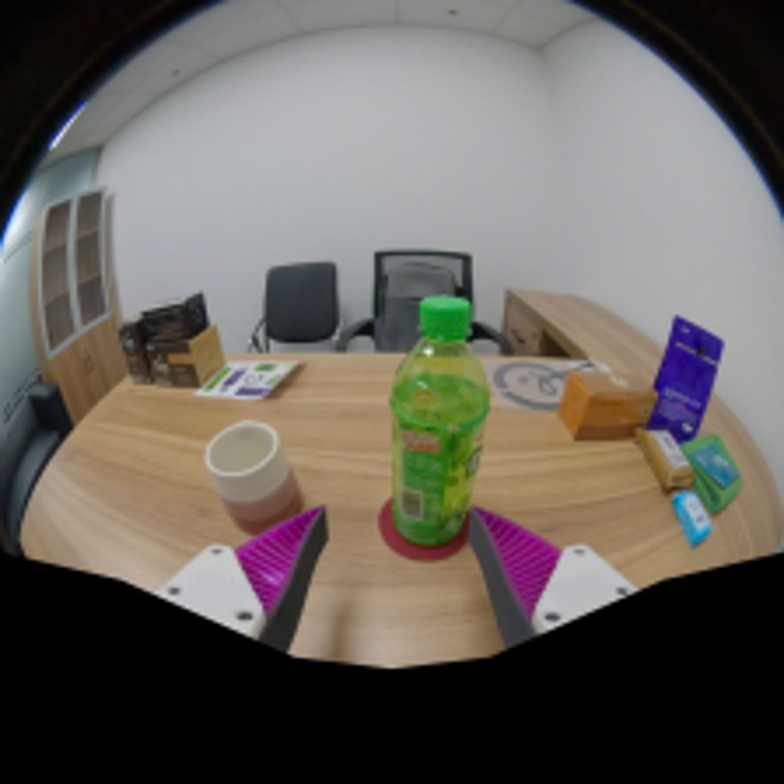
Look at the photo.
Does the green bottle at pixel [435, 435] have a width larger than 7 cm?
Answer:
Nope.
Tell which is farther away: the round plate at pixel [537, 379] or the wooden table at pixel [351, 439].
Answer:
The round plate.
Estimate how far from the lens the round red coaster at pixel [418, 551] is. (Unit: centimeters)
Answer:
23.9 cm.
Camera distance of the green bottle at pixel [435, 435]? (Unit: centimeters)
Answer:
17.4 cm.
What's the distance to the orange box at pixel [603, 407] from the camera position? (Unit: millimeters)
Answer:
335 mm.
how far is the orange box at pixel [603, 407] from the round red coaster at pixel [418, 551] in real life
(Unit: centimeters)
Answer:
29.8 cm.
